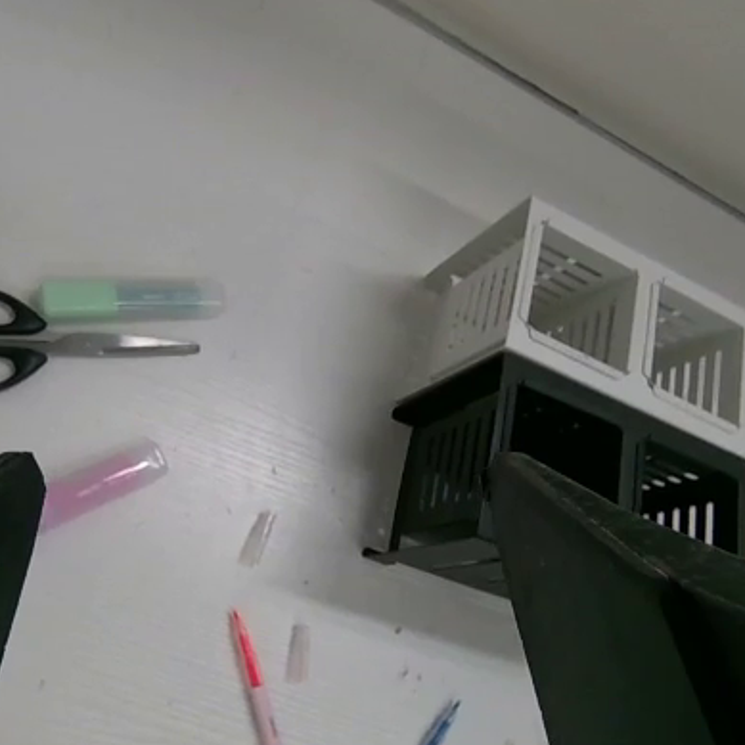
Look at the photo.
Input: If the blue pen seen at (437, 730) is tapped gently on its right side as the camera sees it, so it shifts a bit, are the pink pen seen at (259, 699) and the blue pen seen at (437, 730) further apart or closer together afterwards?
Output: Closer together
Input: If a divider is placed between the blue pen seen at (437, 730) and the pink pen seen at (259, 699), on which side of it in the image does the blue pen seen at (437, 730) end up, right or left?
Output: Right
